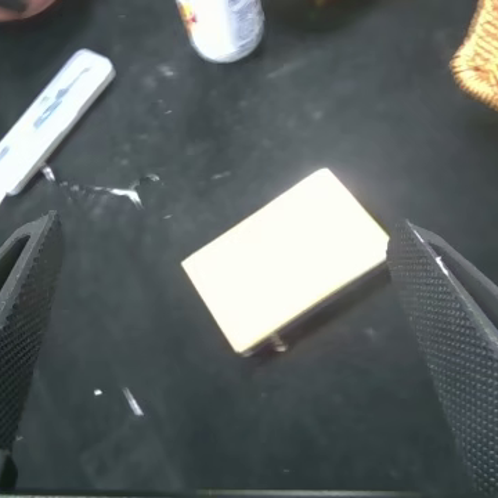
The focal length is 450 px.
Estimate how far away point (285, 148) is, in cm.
28.3
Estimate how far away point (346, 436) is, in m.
0.217
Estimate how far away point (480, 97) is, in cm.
25.6
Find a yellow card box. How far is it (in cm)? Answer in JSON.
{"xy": [285, 256], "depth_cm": 24.1}
